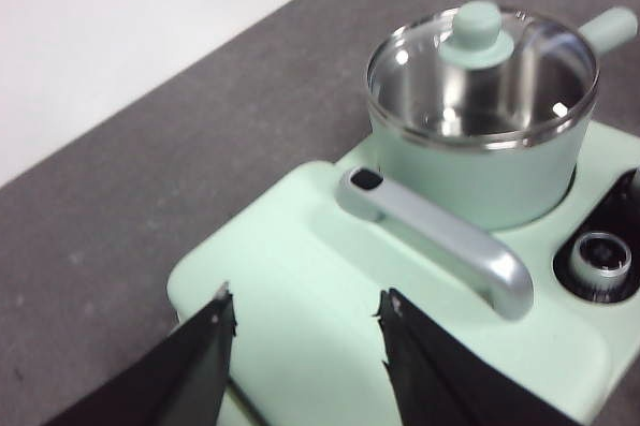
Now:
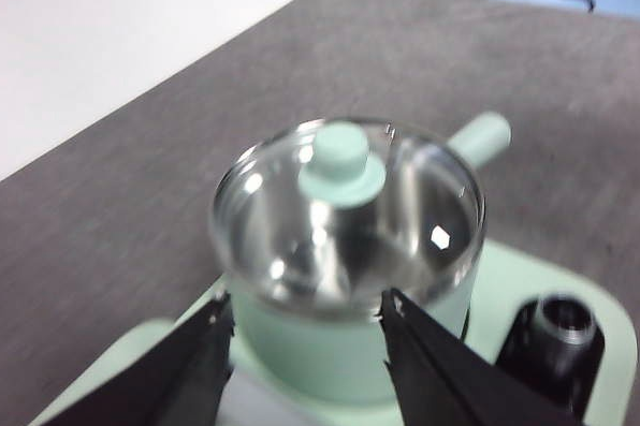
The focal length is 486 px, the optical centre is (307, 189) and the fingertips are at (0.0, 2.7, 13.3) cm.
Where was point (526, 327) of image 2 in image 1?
[625, 188]
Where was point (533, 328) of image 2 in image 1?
[630, 189]
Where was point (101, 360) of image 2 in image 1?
[275, 187]
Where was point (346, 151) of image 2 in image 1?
[482, 21]
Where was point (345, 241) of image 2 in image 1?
[469, 121]
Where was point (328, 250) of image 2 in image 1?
[455, 126]
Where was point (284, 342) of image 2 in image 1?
[421, 169]
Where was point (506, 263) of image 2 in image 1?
[614, 139]
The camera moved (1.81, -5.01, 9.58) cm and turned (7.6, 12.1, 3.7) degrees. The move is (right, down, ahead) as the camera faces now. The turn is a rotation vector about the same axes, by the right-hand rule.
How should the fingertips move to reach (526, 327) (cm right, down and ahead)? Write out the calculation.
Same point in image 1: (625, 188)
Lens distortion: small
With the camera's turn undone = (625, 188) rotated by (-7.6, -12.1, -3.7) degrees = (497, 234)
Parallax in y = 234 − 327 = -93 px
Pixels from centre = 234 − 189 = 45 px
Depth = (focal length × move down − pixels from centre × move ahead) ÷ parallax = (486 × (-5.01) − 45 × 9.58) ÷ (-93) = (-2434.86 − 431.1) ÷ (-93) = -2865.96 ÷ (-93) = 30.8 cm
Right of the camera ≈ 13.7 cm
Down from the camera ≈ 8.7 cm
From the fingertips = (right, down, depth) − fingertips = (13.7, 8.7, 30.8) − (0.0, 2.7, 13.3) = (13.7, 6.0, 17.5) cm
Would closing now pinch that exact spot? no
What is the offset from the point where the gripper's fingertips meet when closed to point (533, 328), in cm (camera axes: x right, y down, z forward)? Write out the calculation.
Same point in image 1: (630, 189)
Lens distortion: small
With the camera's turn undone = (630, 189) rotated by (-7.6, -12.1, -3.7) degrees = (501, 235)
Parallax in y = 235 − 328 = -93 px
Pixels from centre = 235 − 189 = 46 px
Depth = (focal length × move down − pixels from centre × move ahead) ÷ parallax = (486 × (-5.01) − 46 × 9.58) ÷ (-93) = (-2434.86 − 440.68) ÷ (-93) = -2875.54 ÷ (-93) = 30.9 cm
Right of the camera ≈ 14.2 cm
Down from the camera ≈ 8.8 cm
From the fingertips = (right, down, depth) − fingertips = (14.2, 8.8, 30.9) − (0.0, 2.7, 13.3) = (14.2, 6.1, 17.6) cm
Would closing now pinch that exact spot? no
